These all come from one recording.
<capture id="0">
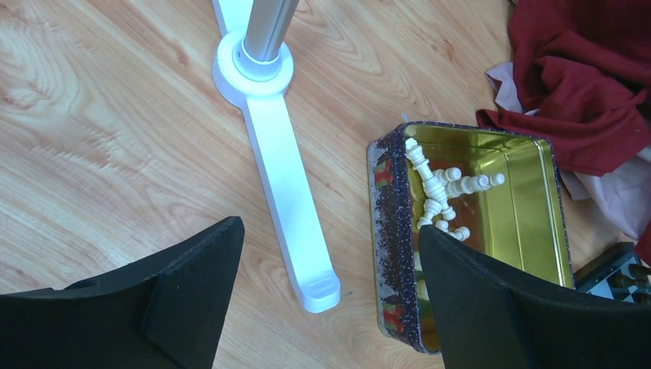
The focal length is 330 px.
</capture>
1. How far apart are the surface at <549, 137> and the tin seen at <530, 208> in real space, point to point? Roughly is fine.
72 mm
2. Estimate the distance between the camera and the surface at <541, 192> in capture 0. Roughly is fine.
320 mm
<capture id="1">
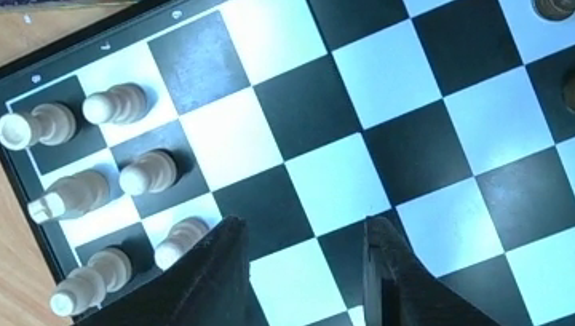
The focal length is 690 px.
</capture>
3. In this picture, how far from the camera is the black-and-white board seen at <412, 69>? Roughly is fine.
251 mm
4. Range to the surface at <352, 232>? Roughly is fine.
265 mm
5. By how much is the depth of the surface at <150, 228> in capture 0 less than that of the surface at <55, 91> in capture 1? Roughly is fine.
55 mm
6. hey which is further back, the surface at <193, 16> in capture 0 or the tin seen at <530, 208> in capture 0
The tin seen at <530, 208> in capture 0
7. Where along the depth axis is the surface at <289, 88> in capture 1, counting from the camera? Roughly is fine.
261 mm
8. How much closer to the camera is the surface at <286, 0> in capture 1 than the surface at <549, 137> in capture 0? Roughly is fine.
68 mm
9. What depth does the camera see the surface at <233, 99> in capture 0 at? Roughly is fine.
248 mm
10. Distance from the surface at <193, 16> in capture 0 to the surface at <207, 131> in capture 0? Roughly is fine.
95 mm
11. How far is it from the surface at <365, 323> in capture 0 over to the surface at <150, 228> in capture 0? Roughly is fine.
177 mm
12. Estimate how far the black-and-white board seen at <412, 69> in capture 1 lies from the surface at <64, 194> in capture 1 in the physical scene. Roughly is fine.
133 mm
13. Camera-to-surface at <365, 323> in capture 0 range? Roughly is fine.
268 mm
